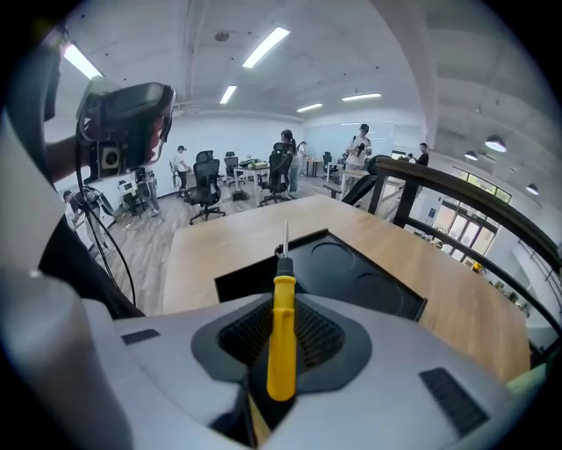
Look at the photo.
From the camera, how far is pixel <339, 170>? The depth at pixel <339, 170> is 500.2 cm.
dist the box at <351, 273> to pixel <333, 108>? Taking depth into account, the box at <351, 273> and pixel <333, 108> are 630.1 cm apart.
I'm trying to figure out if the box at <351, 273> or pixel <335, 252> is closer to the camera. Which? Of the box at <351, 273> and pixel <335, 252>, nearest the camera position is the box at <351, 273>.
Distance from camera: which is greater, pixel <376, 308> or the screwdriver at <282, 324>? In terms of distance to the camera, between pixel <376, 308> and the screwdriver at <282, 324> the larger belongs to pixel <376, 308>.
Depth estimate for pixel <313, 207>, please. Pixel <313, 207> is at a depth of 63.0 cm.
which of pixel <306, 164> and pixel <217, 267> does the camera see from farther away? When pixel <306, 164> and pixel <217, 267> are compared by camera distance, the farther is pixel <306, 164>.
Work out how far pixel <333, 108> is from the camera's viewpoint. The depth of pixel <333, 108> is 393.7 cm.
